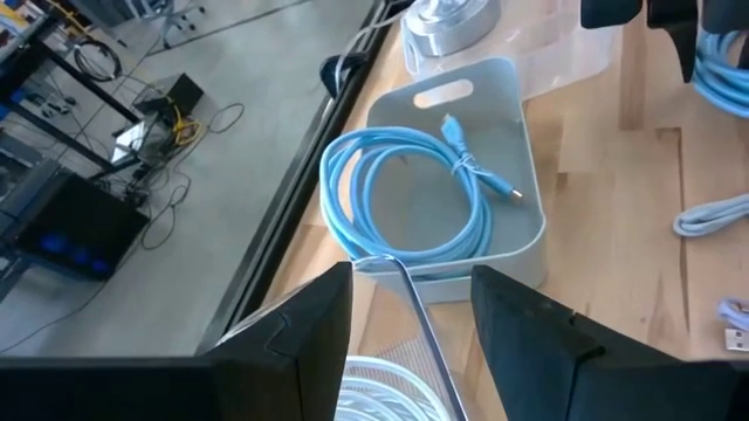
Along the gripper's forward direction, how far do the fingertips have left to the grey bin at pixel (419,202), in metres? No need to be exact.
0.26

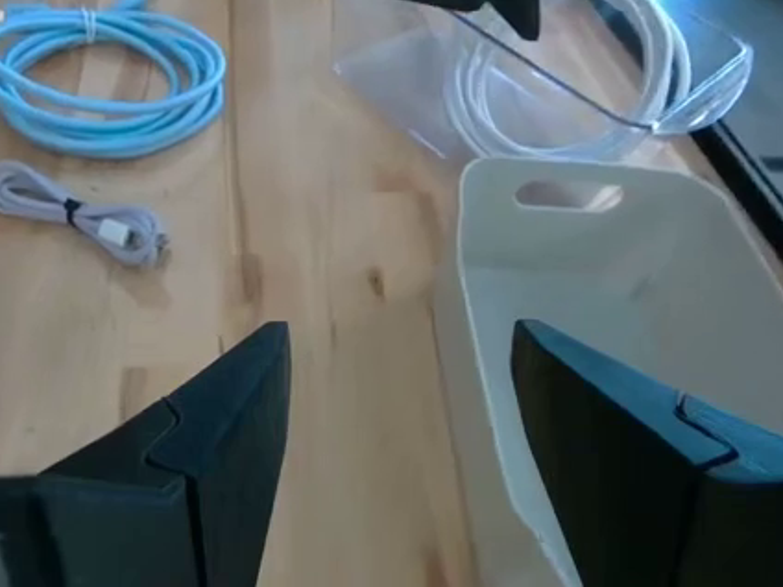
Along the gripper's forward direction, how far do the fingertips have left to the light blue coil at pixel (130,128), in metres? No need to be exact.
0.26

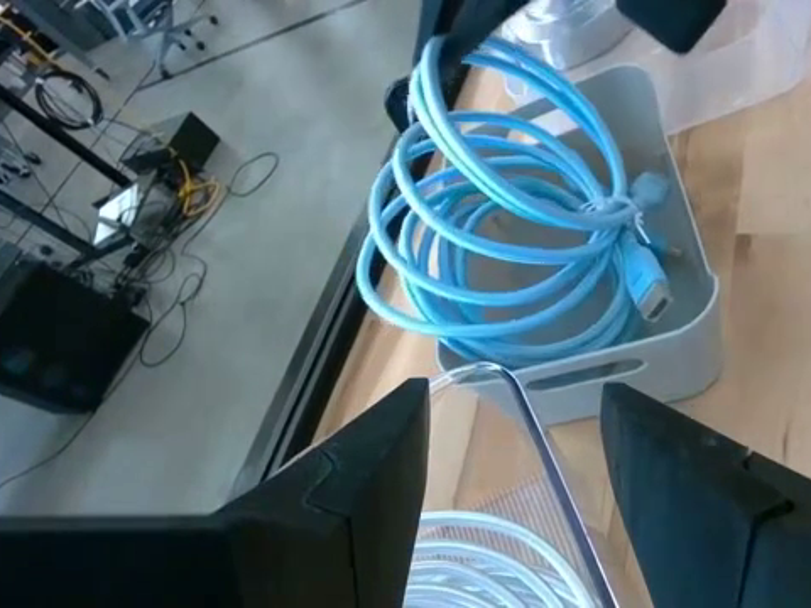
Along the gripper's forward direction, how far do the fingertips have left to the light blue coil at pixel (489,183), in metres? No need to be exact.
0.13

